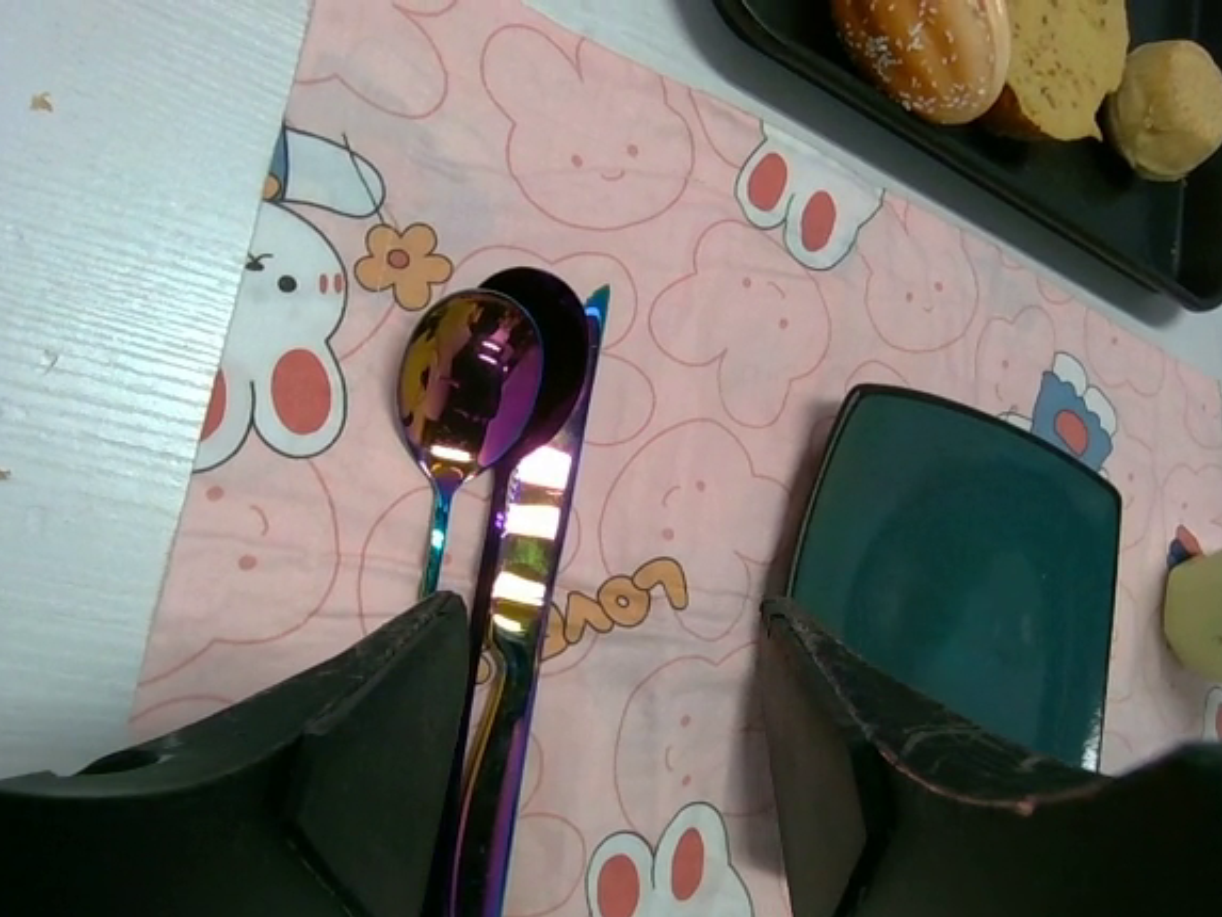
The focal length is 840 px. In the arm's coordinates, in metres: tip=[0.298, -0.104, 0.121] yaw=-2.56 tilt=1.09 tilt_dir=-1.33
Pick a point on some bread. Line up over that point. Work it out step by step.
Bread: at (935, 54)
Where the gripper would land: (426, 609)
Gap right in the image ~ 0.156 m
Gap up in the image ~ 0.194 m
Image right, in the arm's axes = (cos(yaw), sin(yaw)) = (cos(-2.56), sin(-2.56)) = (-0.836, -0.549)
Image up, in the arm's axes = (-sin(yaw), cos(yaw)) = (0.549, -0.836)
Move = gap right * image right + gap up * image up = 0.156 * (-0.836, -0.549) + 0.194 * (0.549, -0.836) = (-0.024, -0.248) m
Target = tip + move = (0.298, -0.104) + (-0.024, -0.248) = (0.274, -0.352) m
Length of the move = sqrt((-0.024)**2 + (-0.248)**2) = 0.249 m
Lined up to begin with (within 0.02 m)? 0.249 >= 0.02, so no
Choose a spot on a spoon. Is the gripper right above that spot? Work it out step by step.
Spoon: at (470, 374)
Where the gripper would land: (426, 609)
Gap right in the image ~ 0.000 m
Gap up in the image ~ 0.062 m
Image right, in the arm's axes = (cos(yaw), sin(yaw)) = (cos(-2.56), sin(-2.56)) = (-0.836, -0.549)
Image up, in the arm's axes = (-sin(yaw), cos(yaw)) = (0.549, -0.836)
Move = gap right * image right + gap up * image up = 0.000 * (-0.836, -0.549) + 0.062 * (0.549, -0.836) = (0.034, -0.052) m
Target = tip + move = (0.298, -0.104) + (0.034, -0.052) = (0.332, -0.156) m
Length of the move = sqrt(0.034**2 + (-0.052)**2) = 0.062 m
Lined up (within 0.02 m)? 0.062 >= 0.02, so no
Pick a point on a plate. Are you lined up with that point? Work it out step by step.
Plate: at (958, 542)
Where the gripper would land: (426, 609)
Gap right in the image ~ 0.204 m
Gap up in the image ~ 0.026 m
Image right, in the arm's axes = (cos(yaw), sin(yaw)) = (cos(-2.56), sin(-2.56)) = (-0.836, -0.549)
Image up, in the arm's axes = (-sin(yaw), cos(yaw)) = (0.549, -0.836)
Move = gap right * image right + gap up * image up = 0.204 * (-0.836, -0.549) + 0.026 * (0.549, -0.836) = (-0.156, -0.134) m
Target = tip + move = (0.298, -0.104) + (-0.156, -0.134) = (0.142, -0.238) m
Length of the move = sqrt((-0.156)**2 + (-0.134)**2) = 0.206 m
Lined up (within 0.02 m)? 0.206 >= 0.02, so no
